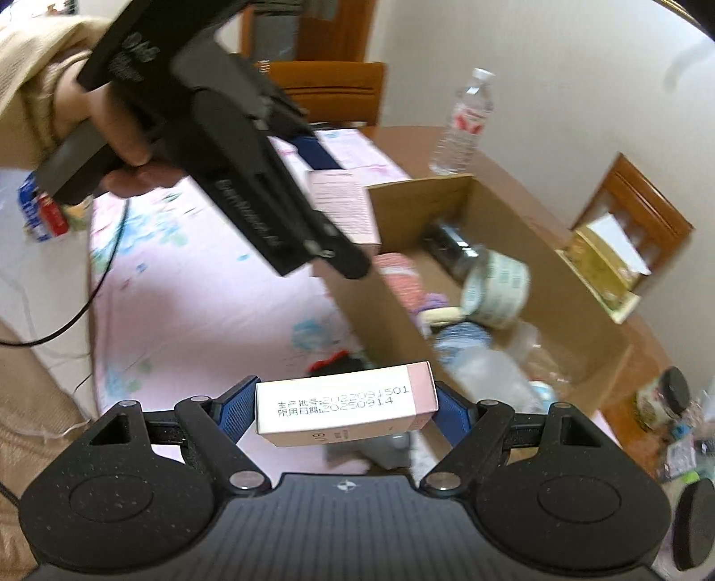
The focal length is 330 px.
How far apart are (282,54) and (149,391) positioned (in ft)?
9.57

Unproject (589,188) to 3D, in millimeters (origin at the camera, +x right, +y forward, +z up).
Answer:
(937, 967, 454)

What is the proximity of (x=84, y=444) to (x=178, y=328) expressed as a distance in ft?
0.91

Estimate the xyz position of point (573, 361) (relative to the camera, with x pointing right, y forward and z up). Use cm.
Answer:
(27.3, 32.8, -6.6)

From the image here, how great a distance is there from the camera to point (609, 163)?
2.790 ft

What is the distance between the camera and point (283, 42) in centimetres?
207.1

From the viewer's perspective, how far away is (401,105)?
1705mm

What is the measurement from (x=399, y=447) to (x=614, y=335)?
0.26 m

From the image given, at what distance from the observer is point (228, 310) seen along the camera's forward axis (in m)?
0.33

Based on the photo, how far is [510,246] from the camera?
371 mm

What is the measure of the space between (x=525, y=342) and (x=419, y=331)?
0.16 metres

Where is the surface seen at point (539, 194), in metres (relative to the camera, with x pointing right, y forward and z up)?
(0.822, 1.188, 0.480)

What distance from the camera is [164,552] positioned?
34 millimetres

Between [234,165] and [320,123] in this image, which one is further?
[320,123]

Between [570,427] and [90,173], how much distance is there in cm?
22.6

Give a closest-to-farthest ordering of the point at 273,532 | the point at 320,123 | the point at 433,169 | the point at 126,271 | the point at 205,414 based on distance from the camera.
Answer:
the point at 273,532 → the point at 205,414 → the point at 126,271 → the point at 433,169 → the point at 320,123

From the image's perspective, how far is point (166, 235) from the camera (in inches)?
14.85

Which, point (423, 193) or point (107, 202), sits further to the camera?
point (107, 202)

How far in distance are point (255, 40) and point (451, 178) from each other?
2725 millimetres

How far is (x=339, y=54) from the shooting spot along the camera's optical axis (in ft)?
5.79

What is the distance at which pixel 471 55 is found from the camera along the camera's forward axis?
3.787 feet

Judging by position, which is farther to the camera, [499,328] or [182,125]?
[499,328]

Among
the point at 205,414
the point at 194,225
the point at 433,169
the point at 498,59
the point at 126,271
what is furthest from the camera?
the point at 498,59
